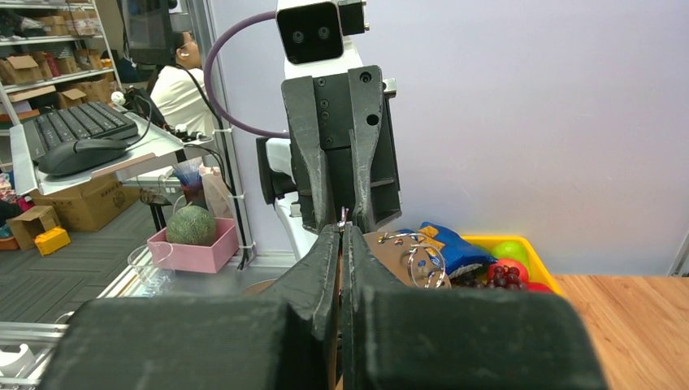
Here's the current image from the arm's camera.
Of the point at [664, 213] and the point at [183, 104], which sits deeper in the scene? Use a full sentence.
Between the point at [664, 213] and the point at [183, 104], the greater distance from the camera belongs to the point at [183, 104].
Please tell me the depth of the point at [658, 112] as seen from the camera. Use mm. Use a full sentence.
From the lens, the point at [658, 112] is about 661 millimetres away.
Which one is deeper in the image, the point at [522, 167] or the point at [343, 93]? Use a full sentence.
From the camera's viewpoint, the farther of the point at [343, 93] and the point at [522, 167] is the point at [522, 167].
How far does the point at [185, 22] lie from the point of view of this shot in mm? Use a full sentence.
From the viewpoint of this photo, the point at [185, 22] is 645 millimetres away.
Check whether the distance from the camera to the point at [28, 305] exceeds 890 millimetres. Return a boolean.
True
